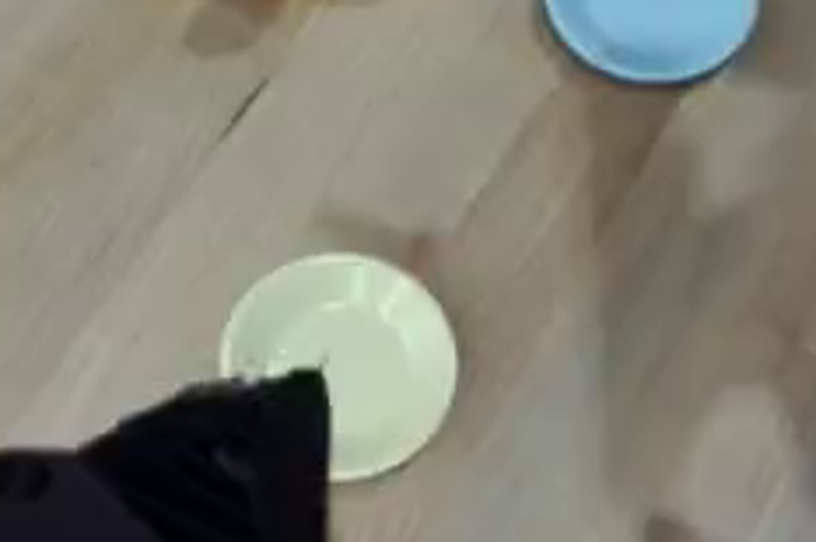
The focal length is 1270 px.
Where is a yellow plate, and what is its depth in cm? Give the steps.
Pixel: (337, 319)
Opposite edges: (268, 277), (432, 435)
Size in pixels = sqrt((432 - 268)**2 + (435 - 277)**2) = 228 px
Actual size ~ 7.8 cm
Distance = focal length * actual size / size in pixels = 1270 * 7.8 / 228 = 43.4 cm
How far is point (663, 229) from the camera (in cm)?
45.1
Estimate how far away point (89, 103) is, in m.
0.471
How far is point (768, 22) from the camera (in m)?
0.478
